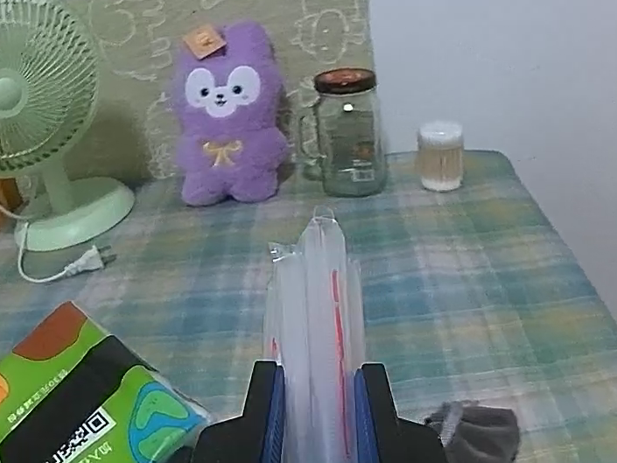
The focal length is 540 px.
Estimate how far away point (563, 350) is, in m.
0.380
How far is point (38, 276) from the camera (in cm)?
55.6
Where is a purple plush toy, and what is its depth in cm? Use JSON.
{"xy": [226, 115], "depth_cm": 60.7}
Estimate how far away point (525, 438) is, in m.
0.319
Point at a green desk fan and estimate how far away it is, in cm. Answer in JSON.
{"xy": [5, 98], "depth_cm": 46.8}
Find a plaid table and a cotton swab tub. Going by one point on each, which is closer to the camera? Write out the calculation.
Plaid table: pixel (453, 273), depth: about 48.4 cm
Cotton swab tub: pixel (442, 155), depth: about 60.4 cm
Comparison: 48.4 < 60.4
Answer: plaid table
